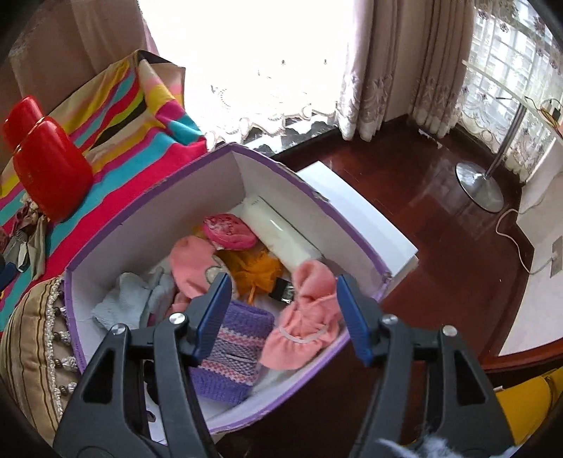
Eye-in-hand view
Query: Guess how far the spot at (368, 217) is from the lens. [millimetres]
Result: Its depth is about 325 mm.
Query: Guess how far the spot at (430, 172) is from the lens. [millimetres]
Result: Its depth is about 1143 mm.
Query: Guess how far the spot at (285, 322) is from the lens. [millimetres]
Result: Its depth is about 191 mm.
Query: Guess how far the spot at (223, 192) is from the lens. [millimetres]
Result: Its depth is about 305 mm.
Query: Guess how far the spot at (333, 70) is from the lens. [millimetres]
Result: Its depth is about 921 mm.
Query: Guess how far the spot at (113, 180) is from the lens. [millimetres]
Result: Its depth is about 272 mm.
